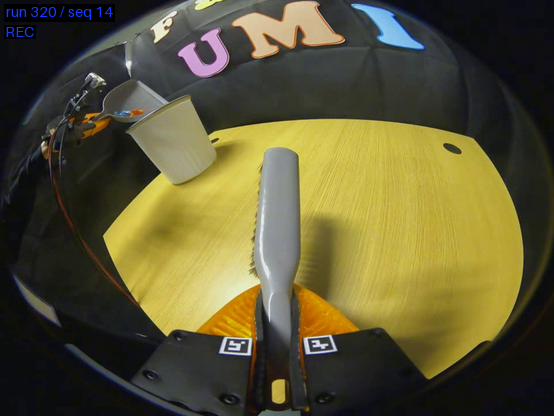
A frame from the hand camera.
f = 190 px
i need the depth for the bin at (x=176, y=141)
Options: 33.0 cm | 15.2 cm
33.0 cm
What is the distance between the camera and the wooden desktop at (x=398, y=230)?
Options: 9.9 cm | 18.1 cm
18.1 cm
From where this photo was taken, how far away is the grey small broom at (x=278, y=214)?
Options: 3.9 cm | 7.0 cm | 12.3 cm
12.3 cm
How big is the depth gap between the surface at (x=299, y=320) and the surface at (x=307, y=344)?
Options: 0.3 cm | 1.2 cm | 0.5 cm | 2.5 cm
2.5 cm
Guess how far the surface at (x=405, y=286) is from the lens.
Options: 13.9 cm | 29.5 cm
13.9 cm
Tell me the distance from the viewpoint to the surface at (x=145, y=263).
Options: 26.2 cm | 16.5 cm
26.2 cm
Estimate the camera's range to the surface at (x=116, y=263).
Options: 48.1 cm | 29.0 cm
29.0 cm
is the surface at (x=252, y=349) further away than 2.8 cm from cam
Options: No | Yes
Yes
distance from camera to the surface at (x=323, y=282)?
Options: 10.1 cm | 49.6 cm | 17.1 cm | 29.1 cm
17.1 cm
